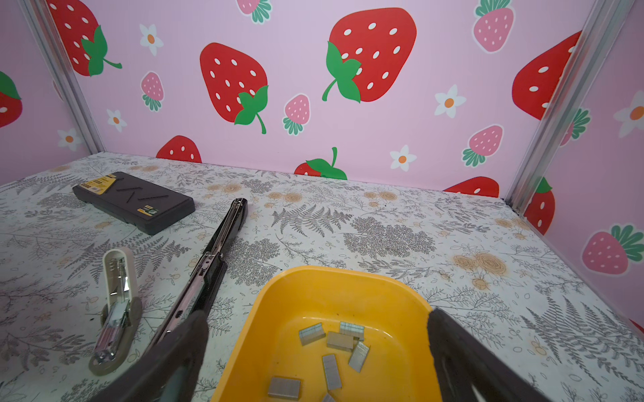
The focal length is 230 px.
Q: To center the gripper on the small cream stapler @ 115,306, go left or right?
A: left
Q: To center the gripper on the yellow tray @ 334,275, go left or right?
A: right
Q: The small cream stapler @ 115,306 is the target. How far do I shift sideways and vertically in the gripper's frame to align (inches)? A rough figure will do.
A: left: 9 inches, down: 5 inches
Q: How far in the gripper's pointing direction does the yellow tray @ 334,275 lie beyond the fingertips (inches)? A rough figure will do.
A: 5 inches
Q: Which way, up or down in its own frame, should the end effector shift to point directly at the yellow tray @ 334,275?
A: down
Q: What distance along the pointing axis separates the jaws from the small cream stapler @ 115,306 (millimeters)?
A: 108 millimeters
